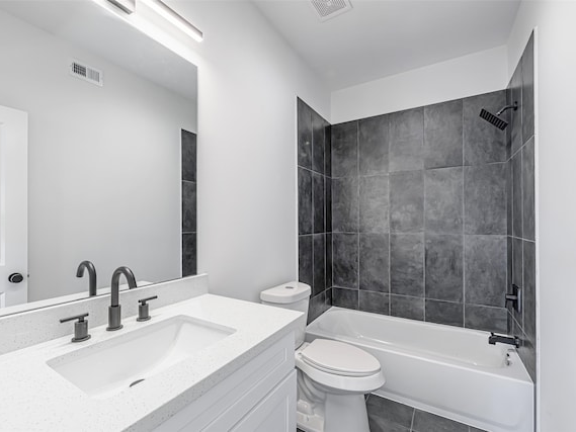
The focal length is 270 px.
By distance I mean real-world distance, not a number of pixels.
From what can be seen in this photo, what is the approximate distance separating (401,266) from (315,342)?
1.16 meters

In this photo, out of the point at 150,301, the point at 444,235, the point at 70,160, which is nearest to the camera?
the point at 70,160

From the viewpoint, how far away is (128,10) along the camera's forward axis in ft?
3.40

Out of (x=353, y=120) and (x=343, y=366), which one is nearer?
(x=343, y=366)

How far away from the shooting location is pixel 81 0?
3.07ft

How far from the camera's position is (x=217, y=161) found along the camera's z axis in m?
1.45

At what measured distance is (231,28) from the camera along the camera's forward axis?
5.09 feet

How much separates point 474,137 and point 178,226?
2.36m

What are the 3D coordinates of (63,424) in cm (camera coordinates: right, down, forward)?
(-40, 37, 48)

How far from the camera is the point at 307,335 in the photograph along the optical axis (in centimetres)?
212

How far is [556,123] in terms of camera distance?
1.20 metres

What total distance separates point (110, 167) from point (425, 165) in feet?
7.70

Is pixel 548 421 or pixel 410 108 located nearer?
pixel 548 421

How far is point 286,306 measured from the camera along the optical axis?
1683mm

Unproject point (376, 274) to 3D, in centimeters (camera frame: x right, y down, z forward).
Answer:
(83, 56, 260)

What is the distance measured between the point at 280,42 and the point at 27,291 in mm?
2078

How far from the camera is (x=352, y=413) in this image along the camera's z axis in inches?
60.2

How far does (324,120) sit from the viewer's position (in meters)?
2.71

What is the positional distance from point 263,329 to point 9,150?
94cm

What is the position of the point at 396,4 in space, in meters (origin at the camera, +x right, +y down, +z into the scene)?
(0.68, -1.32, 1.72)

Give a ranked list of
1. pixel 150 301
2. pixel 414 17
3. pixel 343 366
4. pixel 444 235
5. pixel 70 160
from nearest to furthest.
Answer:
pixel 70 160
pixel 150 301
pixel 343 366
pixel 414 17
pixel 444 235

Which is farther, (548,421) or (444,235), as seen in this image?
(444,235)

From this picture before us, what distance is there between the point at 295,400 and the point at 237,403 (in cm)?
40
